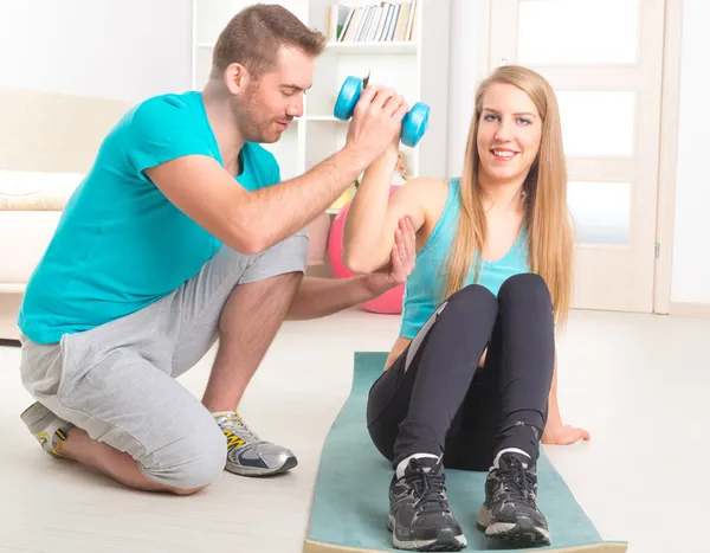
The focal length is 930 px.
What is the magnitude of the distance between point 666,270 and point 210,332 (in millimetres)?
3694

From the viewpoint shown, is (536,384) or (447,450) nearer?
(536,384)

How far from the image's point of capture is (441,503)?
56.0 inches

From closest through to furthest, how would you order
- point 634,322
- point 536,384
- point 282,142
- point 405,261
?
1. point 536,384
2. point 405,261
3. point 634,322
4. point 282,142

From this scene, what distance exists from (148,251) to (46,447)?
51cm

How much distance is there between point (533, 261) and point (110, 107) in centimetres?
345

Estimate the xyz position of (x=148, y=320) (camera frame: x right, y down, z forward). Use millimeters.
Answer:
(-405, 86, 1821)

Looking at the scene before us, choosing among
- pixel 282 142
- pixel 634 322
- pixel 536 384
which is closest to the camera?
pixel 536 384

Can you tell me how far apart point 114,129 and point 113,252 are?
231 millimetres

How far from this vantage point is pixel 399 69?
17.9ft

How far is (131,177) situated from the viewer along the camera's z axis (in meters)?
1.71

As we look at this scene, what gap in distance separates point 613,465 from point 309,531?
2.71 feet

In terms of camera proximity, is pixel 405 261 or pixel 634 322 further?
pixel 634 322

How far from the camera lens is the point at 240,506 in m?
1.69

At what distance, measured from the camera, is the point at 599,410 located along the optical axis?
8.53 feet

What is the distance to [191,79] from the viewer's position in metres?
5.61

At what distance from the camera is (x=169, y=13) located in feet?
17.6

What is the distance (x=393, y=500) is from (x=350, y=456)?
0.50 metres

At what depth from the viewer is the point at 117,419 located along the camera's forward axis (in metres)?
1.69

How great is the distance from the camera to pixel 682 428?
2.45m

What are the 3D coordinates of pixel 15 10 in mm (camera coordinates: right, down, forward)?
(-1561, -1226, 4273)

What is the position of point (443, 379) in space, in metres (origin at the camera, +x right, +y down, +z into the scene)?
(0.14, 0.17, 1.49)

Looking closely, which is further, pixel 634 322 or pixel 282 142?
pixel 282 142
